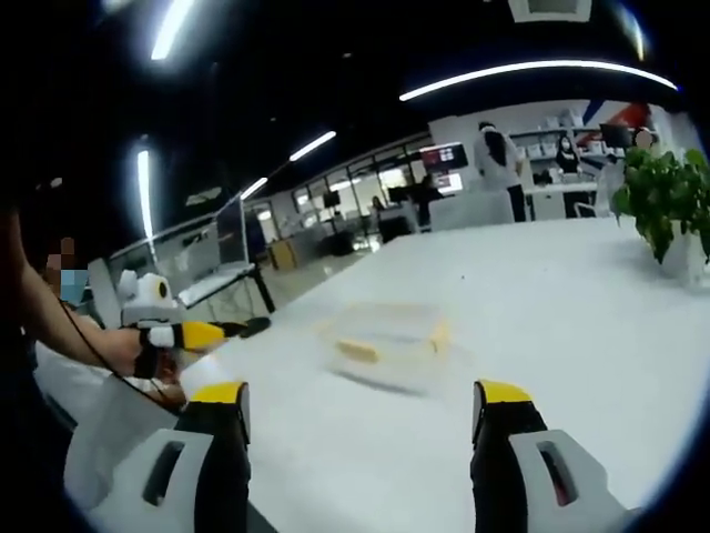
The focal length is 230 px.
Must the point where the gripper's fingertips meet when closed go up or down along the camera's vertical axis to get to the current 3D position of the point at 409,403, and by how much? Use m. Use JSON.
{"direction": "down", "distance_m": 0.101}

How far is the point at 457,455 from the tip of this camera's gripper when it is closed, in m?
0.149

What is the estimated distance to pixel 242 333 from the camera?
1.822 feet

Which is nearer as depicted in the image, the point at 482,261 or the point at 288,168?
the point at 482,261

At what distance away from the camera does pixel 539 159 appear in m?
3.658

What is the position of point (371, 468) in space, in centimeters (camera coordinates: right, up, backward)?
(1.2, -19.4, -17.7)

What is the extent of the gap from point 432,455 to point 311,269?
4687mm

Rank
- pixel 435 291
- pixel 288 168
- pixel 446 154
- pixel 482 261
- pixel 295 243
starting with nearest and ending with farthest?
pixel 435 291
pixel 482 261
pixel 446 154
pixel 295 243
pixel 288 168

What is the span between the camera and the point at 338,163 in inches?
217.97

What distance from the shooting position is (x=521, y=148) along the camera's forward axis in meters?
3.794

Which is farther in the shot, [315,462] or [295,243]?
[295,243]

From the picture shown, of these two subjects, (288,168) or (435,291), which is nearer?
(435,291)

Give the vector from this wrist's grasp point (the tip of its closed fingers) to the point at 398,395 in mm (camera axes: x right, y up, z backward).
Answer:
(39, -99, -140)

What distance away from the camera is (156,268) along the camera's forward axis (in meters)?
3.846

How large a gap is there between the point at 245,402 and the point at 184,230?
5954mm

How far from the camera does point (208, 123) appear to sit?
7.794 ft

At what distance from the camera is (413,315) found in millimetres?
395

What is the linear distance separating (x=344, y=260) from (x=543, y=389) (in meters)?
4.458

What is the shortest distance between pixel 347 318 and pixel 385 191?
17.923 feet

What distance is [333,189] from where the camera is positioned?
5.753 meters

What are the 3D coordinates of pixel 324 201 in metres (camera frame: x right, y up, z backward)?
(-0.806, 1.705, -5.290)

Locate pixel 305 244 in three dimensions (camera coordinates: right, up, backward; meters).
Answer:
(-1.200, 0.665, -5.185)

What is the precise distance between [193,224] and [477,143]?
578.1 centimetres

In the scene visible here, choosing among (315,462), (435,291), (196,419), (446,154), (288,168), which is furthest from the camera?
(288,168)

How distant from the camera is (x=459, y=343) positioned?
324 mm

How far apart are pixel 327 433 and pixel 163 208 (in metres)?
5.780

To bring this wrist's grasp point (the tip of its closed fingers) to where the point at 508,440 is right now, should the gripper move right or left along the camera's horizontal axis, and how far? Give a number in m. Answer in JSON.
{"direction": "right", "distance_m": 0.035}
